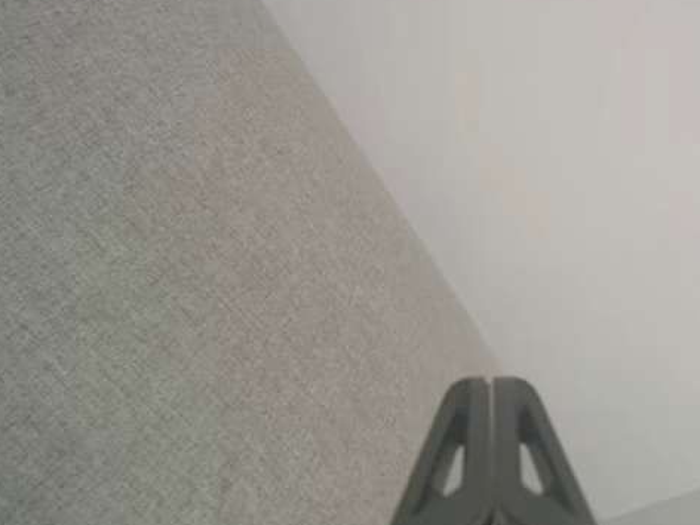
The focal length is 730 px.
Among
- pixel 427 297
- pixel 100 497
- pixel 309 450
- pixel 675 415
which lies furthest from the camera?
pixel 675 415

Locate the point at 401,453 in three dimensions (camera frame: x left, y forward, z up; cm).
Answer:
(-2.2, 31.3, -8.1)

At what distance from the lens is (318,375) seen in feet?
0.959

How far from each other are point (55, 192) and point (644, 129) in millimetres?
507

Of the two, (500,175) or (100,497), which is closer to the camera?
(100,497)

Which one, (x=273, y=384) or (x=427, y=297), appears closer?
(x=273, y=384)

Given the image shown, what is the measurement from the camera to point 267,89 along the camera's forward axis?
37.8cm

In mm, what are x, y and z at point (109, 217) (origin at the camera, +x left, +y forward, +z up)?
(74, 249, 15)

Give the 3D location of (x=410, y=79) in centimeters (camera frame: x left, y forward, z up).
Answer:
(-5.3, 63.7, 16.1)

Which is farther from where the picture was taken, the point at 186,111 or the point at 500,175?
the point at 500,175

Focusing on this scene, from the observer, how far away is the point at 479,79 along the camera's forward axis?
62.2 centimetres

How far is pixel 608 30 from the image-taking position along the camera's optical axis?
0.569 meters

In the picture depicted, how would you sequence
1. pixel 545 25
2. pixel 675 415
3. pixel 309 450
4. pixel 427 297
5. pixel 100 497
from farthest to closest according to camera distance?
pixel 675 415 → pixel 545 25 → pixel 427 297 → pixel 309 450 → pixel 100 497

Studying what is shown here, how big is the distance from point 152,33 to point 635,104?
1.392 feet

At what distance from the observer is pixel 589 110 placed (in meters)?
0.606

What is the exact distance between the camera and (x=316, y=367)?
29.4cm

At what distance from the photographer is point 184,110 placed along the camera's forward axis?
1.016ft

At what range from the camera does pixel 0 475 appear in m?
0.190

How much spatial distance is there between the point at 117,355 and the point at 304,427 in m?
0.074

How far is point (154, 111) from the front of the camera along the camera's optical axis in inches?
11.52

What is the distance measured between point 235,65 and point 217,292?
14.0 centimetres

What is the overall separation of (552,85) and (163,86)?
0.395m

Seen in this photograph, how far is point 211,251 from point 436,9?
405 mm
